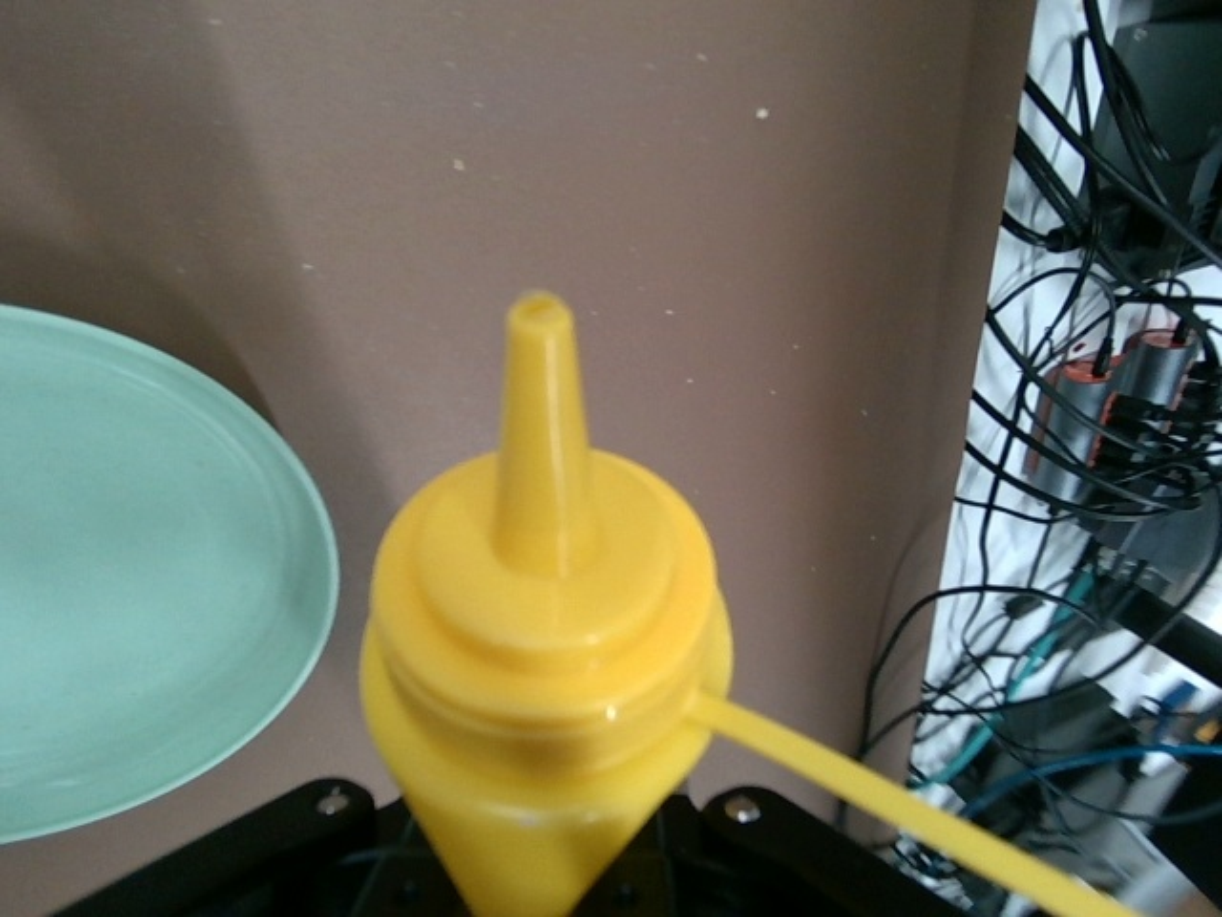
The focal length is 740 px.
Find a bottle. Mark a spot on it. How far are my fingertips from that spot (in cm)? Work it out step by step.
Where the fingertips would meet: pixel (567, 730), depth ≈ 16.4 cm
Bottle: pixel (548, 629), depth ≈ 8.5 cm
Ahead = object depth − fingertip depth = 8.5 − 16.4 = -7.9 cm
Right of the fingertips ≈ 0.3 cm
Down from the fingertips ≈ -4.1 cm
Total distance = √(ahead² + right² + down²) = √((-7.9)² + 0.3² + (-4.1)²) = 8.9 cm
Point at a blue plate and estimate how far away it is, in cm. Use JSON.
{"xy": [172, 568], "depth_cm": 26.6}
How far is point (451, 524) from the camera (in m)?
0.092
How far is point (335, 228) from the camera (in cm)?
24.3
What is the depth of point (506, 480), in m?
0.087
